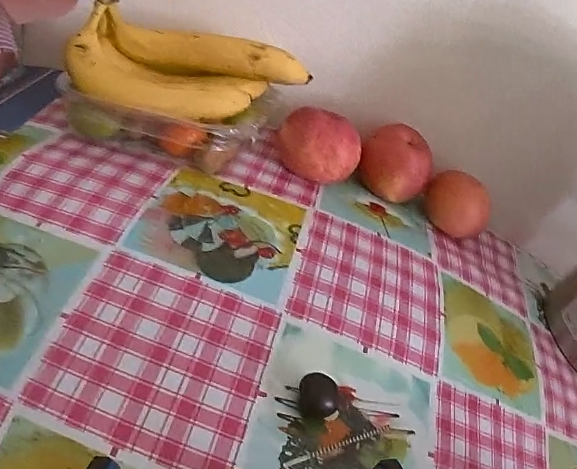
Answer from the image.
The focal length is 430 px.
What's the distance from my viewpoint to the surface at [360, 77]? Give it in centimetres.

about 42.6 centimetres

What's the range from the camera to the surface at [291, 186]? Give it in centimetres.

about 40.1 centimetres

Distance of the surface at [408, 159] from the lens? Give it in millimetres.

about 406 millimetres

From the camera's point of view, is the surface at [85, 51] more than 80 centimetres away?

no

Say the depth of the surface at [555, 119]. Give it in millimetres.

about 396 millimetres

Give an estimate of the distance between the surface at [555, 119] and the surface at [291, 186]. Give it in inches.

about 12.0 inches

